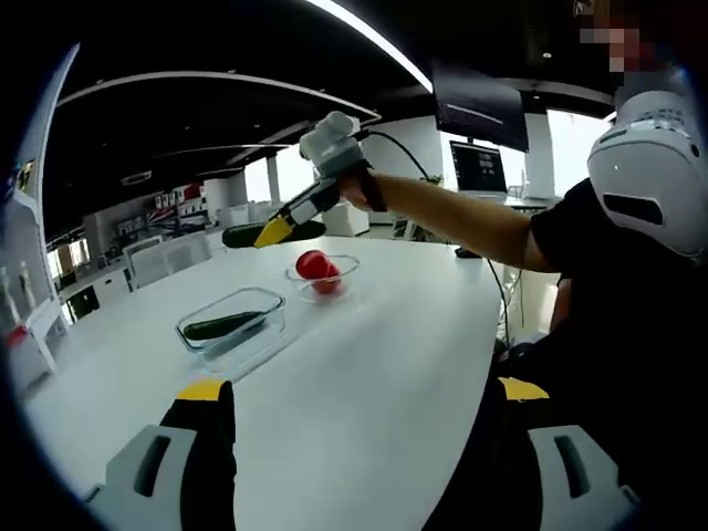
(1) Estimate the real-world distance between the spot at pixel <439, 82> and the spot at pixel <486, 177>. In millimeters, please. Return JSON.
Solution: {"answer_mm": 456}
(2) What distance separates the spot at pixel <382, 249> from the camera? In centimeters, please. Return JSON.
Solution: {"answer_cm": 83.7}
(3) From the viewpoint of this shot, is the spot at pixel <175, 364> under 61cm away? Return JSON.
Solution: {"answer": true}
